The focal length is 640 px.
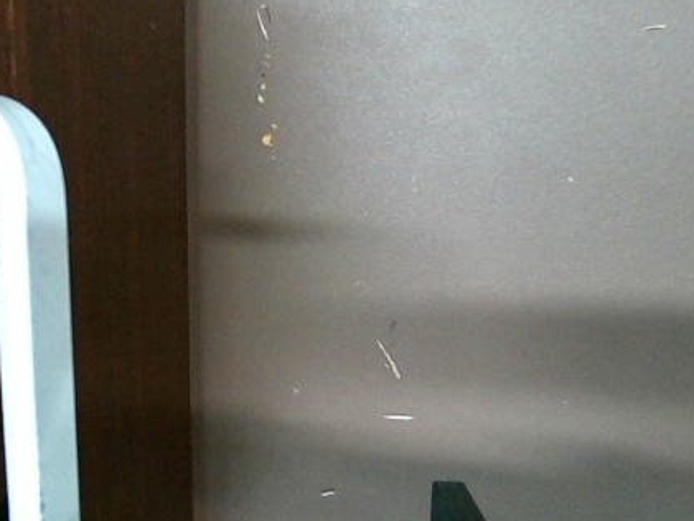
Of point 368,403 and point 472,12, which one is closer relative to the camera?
point 472,12

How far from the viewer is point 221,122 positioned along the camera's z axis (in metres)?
0.259

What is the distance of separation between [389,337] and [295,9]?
13.3cm

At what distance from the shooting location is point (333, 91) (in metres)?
0.247

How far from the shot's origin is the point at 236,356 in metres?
0.272

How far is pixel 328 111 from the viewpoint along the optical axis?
0.248 meters

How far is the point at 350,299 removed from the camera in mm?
257

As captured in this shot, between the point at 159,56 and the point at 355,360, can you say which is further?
the point at 355,360

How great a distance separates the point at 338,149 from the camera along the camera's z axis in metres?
0.249

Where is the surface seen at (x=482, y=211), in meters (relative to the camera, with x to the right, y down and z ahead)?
(0.049, -0.018, 0.241)

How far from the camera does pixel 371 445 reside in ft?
0.864

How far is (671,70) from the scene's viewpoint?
22.1 centimetres

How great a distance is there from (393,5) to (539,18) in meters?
0.052

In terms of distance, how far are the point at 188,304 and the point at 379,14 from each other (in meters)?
0.139

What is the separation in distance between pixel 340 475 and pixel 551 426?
0.087 m

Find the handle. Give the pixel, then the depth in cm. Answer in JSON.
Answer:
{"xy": [25, 347], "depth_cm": 11.2}

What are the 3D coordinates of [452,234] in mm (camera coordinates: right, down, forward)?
(39, -10, 244)
